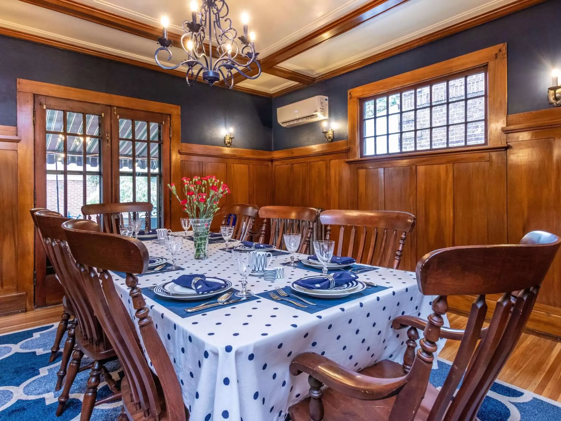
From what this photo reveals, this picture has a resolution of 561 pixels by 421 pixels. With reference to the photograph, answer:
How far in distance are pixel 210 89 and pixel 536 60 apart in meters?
3.47

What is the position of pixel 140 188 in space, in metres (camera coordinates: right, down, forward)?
(-1.59, -0.24, 3.82)

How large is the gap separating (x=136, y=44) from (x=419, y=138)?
120 inches

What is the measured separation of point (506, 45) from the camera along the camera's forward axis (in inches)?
106

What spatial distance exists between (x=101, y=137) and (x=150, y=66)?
1.00 meters

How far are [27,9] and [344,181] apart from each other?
3.36 m

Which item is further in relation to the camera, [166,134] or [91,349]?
[166,134]

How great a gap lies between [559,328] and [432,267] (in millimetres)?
2733

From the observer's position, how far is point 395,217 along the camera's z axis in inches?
66.9

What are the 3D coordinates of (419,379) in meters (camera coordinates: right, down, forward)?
(0.26, 0.32, 0.63)

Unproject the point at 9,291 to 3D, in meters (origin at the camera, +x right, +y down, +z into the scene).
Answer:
(-2.45, 0.73, 3.06)

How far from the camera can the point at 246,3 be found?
2.71m

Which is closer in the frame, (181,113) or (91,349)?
(91,349)

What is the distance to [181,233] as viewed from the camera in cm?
255

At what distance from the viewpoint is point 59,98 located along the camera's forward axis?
3318 mm

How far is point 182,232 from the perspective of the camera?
2.65 meters

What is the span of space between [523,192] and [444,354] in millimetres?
1447

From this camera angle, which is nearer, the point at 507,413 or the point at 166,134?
the point at 507,413

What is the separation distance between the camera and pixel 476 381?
2.16 feet

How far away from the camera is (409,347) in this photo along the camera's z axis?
1.15m

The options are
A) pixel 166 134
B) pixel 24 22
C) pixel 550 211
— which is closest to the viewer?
pixel 550 211

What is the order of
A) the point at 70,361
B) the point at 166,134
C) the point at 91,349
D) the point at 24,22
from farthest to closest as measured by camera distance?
the point at 166,134 > the point at 24,22 > the point at 70,361 > the point at 91,349

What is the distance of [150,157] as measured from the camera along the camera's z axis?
3893 millimetres
